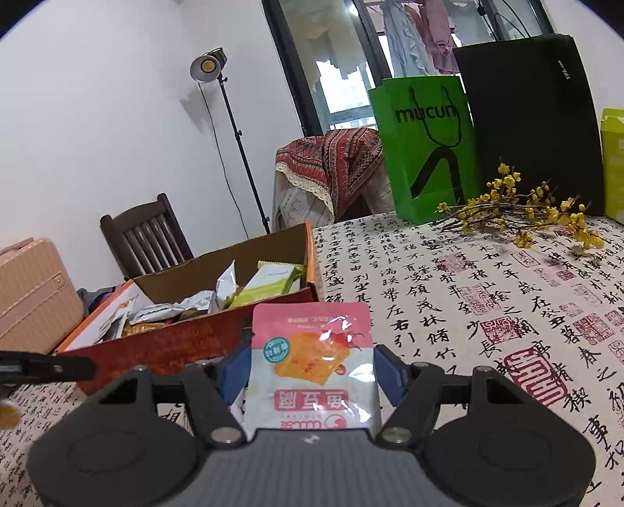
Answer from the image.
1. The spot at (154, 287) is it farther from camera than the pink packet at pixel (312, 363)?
yes
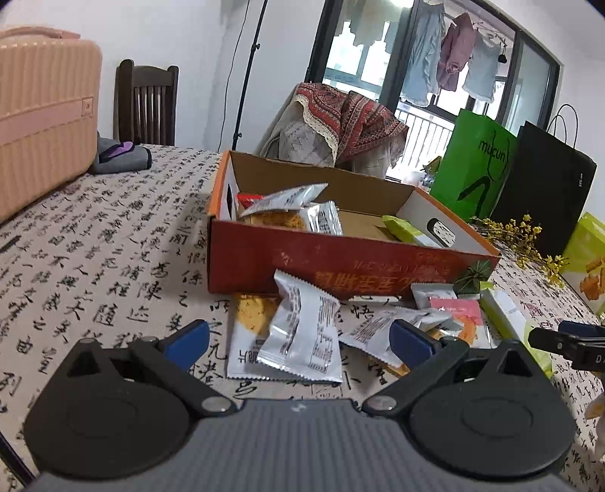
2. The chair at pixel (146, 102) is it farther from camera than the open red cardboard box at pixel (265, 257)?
yes
